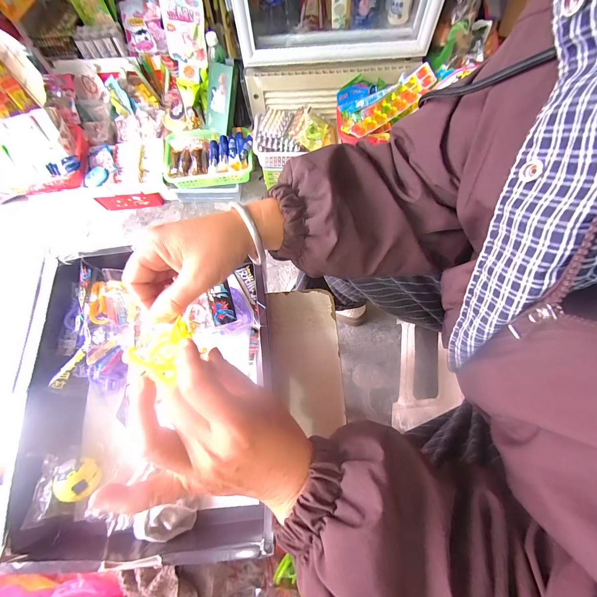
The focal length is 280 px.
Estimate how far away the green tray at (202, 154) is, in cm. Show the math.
Opposite edges: (163, 160), (254, 157)
Real span ≈ 29.5 cm
Span in pixels = √((254 - 163)² + (160 - 157)²) = 91 px
Depth = focal length × real span / span in pixels = 280 × 29.5 / 91 = 90.8 cm
